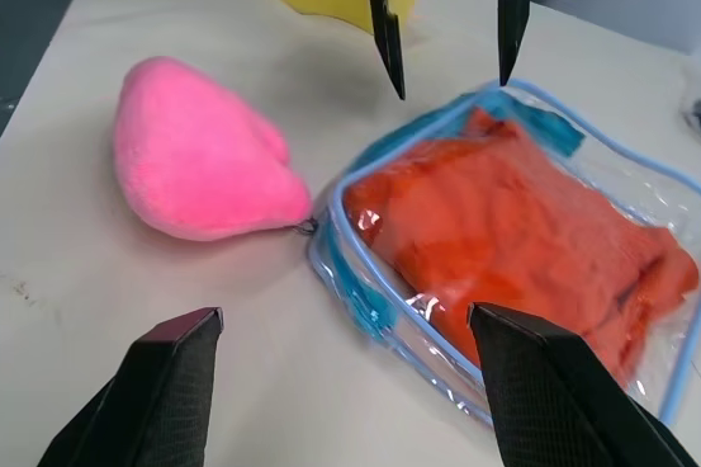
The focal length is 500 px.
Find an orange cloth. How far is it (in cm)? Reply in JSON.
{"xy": [475, 218], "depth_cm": 25.5}
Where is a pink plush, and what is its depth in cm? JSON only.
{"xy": [204, 174], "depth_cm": 19.6}
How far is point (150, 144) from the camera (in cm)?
18.8
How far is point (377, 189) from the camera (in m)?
0.244
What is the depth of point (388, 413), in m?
0.204
